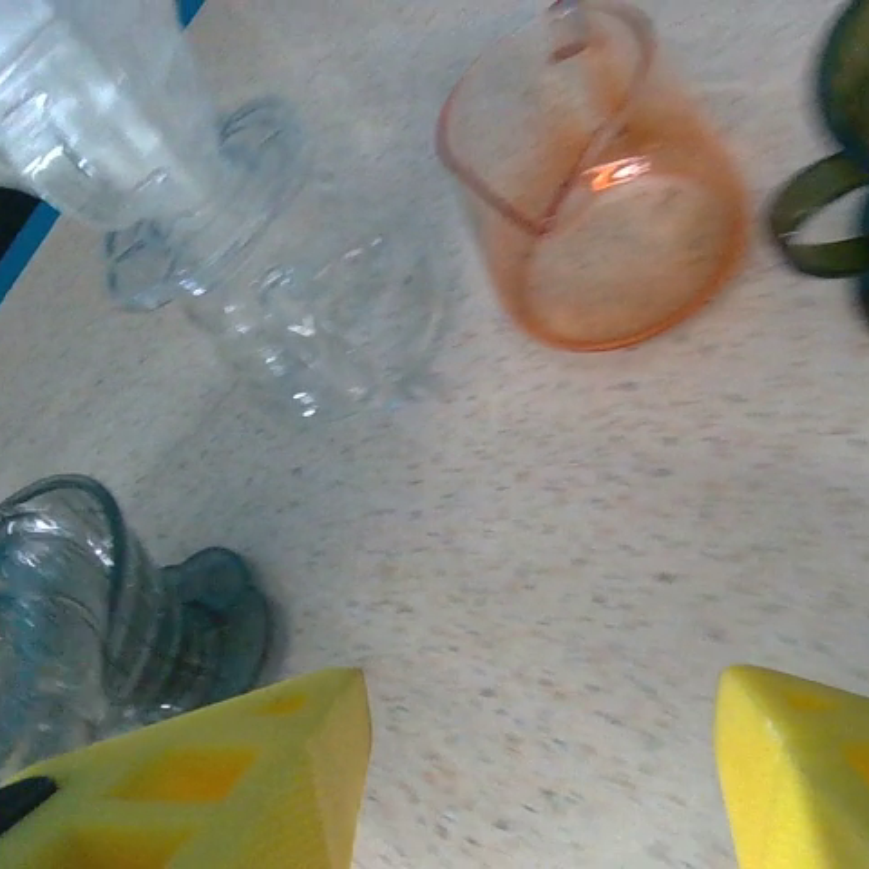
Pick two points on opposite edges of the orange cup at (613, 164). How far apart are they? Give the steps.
Real size ~ 11.5 cm
Edges: (479, 244), (700, 113)
Size in the image = sqrt((700 - 479)**2 + (244 - 113)**2) = 257 px
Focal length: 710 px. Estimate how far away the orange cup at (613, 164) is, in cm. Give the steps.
Depth = focal length * real size / size in the image = 710 * 11.5 / 257 = 31.8 cm
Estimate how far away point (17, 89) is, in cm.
18.7
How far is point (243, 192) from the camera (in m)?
0.236
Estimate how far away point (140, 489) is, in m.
0.364
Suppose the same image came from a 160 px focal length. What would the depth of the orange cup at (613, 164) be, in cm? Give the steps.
Depth = focal length * real size / size in the image = 160 * 11.5 / 257 = 7.2 cm
